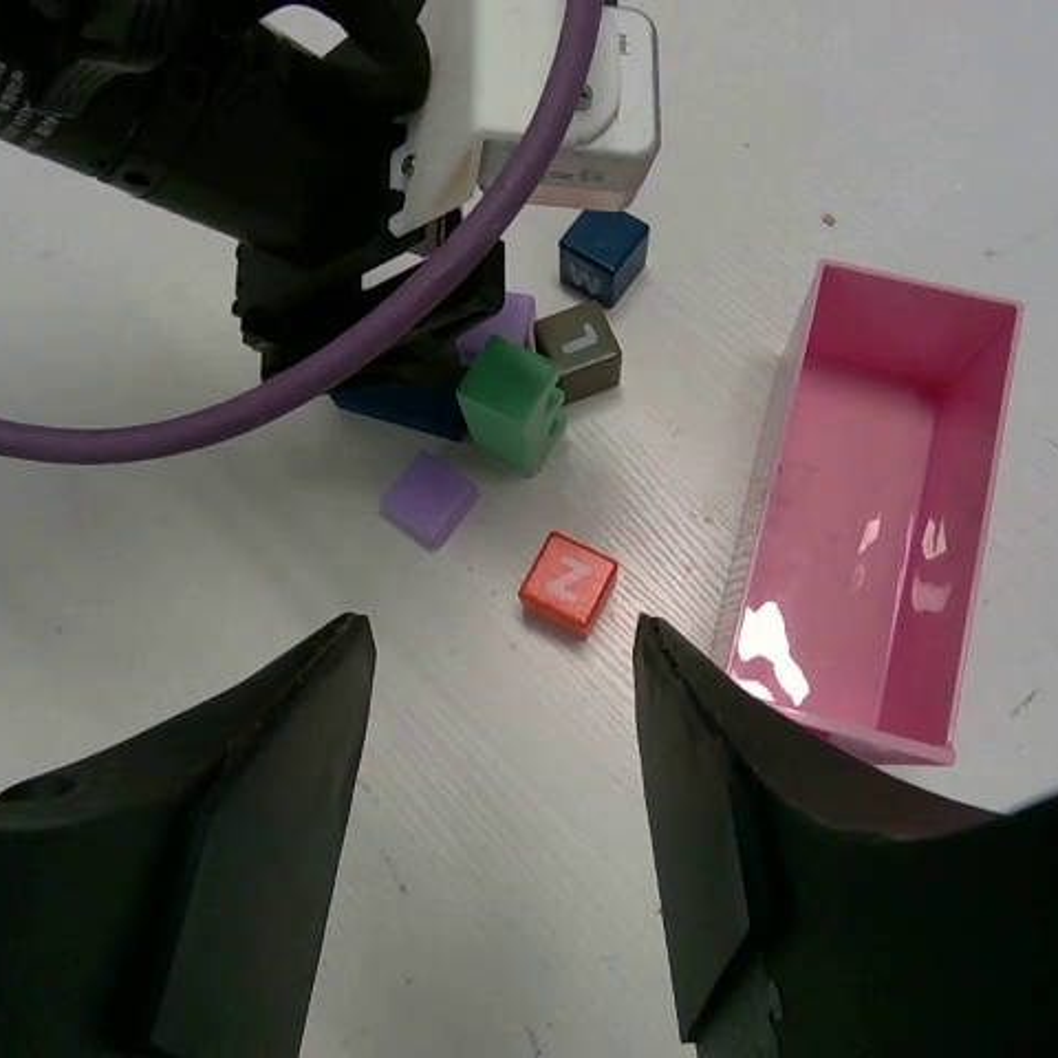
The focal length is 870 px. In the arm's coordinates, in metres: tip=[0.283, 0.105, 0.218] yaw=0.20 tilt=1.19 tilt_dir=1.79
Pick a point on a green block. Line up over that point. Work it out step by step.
Green block: pixel (510, 397)
Spot straight below the gripper: (545, 736)
Offset right in the image ≈ -0.012 m
Offset up in the image ≈ 0.117 m
Image right, in the arm's axes = (cos(yaw), sin(yaw)) = (cos(0.20), sin(0.20)) = (0.980, 0.199)
Image up, in the arm's axes = (-sin(yaw), cos(yaw)) = (-0.199, 0.980)
Move = offset right * image right + offset up * image up = -0.012 * (0.980, 0.199) + 0.117 * (-0.199, 0.980) = (-0.035, 0.112) m
Target = tip + move = (0.283, 0.105) + (-0.035, 0.112) = (0.248, 0.217) m
Length of the move = sqrt((-0.035)^2 + 0.112^2) = 0.117 m
Lined up before the move (within 0.02 m)? 0.117 >= 0.02, so no
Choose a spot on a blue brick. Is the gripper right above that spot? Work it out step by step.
Blue brick: pixel (605, 247)
Spot straight below the gripper: (545, 736)
Offset right in the image ≈ 0.024 m
Offset up in the image ≈ 0.201 m
Image right, in the arm's axes = (cos(yaw), sin(yaw)) = (cos(0.20), sin(0.20)) = (0.980, 0.199)
Image up, in the arm's axes = (-sin(yaw), cos(yaw)) = (-0.199, 0.980)
Move = offset right * image right + offset up * image up = 0.024 * (0.980, 0.199) + 0.201 * (-0.199, 0.980) = (-0.016, 0.202) m
Target = tip + move = (0.283, 0.105) + (-0.016, 0.202) = (0.267, 0.307) m
Length of the move = sqrt((-0.016)^2 + 0.202^2) = 0.203 m
Lined up (within 0.02 m)? 0.203 >= 0.02, so no
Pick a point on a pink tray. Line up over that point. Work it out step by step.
Pink tray: pixel (849, 616)
Spot straight below the gripper: (545, 736)
Offset right in the image ≈ 0.122 m
Offset up in the image ≈ 0.047 m
Image right, in the arm's axes = (cos(yaw), sin(yaw)) = (cos(0.20), sin(0.20)) = (0.980, 0.199)
Image up, in the arm's axes = (-sin(yaw), cos(yaw)) = (-0.199, 0.980)
Move = offset right * image right + offset up * image up = 0.122 * (0.980, 0.199) + 0.047 * (-0.199, 0.980) = (0.110, 0.070) m
Target = tip + move = (0.283, 0.105) + (0.110, 0.070) = (0.393, 0.175) m
Length of the move = sqrt(0.110^2 + 0.070^2) = 0.130 m
Lined up before the move (within 0.02 m)? 0.130 >= 0.02, so no
